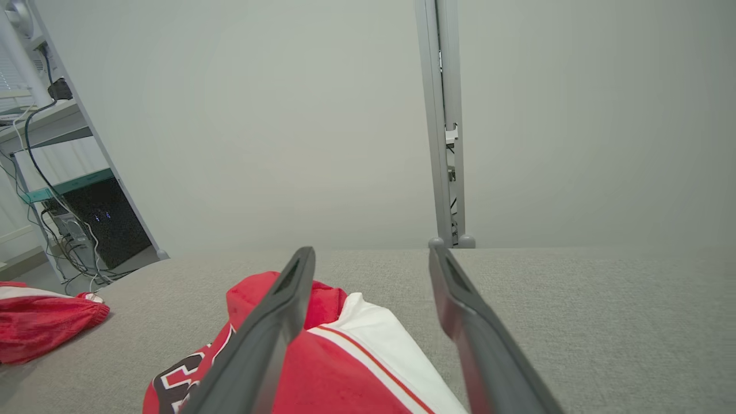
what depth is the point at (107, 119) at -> The photo places the point at (107, 119) at a depth of 81.5 centimeters.
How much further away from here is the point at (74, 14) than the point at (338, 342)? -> Relative to the camera, the point at (74, 14) is deeper than the point at (338, 342) by 51.2 centimeters.
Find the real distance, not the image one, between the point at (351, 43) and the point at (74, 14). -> A string stretched from the point at (351, 43) to the point at (74, 14) would measure 77.1 centimeters.
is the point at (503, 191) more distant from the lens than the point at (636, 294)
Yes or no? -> yes
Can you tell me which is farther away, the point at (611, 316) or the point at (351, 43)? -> Of the point at (611, 316) and the point at (351, 43), the one with the larger depth is the point at (351, 43).
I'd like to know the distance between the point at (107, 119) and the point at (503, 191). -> The vector from the point at (107, 119) to the point at (503, 191) has a length of 111.5 centimeters.
